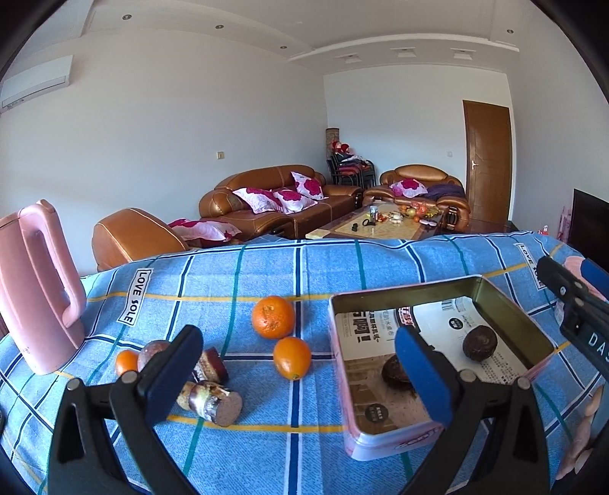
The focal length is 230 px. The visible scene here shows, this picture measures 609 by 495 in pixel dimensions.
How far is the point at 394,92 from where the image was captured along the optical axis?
122.47 inches

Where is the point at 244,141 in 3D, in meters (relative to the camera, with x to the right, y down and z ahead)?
(-0.677, -1.529, 2.658)

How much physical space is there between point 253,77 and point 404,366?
3565mm

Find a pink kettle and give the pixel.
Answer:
(34, 289)

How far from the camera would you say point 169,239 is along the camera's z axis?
0.930 meters

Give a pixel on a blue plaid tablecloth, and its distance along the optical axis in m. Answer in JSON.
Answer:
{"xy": [267, 274], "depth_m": 0.291}

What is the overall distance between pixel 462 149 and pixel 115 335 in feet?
14.792

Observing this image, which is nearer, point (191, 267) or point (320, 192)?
point (191, 267)

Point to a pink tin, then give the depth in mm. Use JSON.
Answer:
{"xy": [385, 442], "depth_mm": 94}

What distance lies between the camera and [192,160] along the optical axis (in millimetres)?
2154

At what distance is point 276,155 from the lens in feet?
10.340

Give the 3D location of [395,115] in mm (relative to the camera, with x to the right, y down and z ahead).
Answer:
(1744, -2581, 3288)

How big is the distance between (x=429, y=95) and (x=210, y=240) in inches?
165.19

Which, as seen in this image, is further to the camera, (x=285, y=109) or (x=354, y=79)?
(x=354, y=79)

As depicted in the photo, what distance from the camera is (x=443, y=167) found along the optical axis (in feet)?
10.493

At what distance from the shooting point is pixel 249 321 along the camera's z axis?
0.858 ft

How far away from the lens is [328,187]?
3.385m

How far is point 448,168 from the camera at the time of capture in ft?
10.362

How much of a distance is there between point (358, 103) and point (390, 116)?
0.674m

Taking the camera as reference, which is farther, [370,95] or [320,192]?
[370,95]
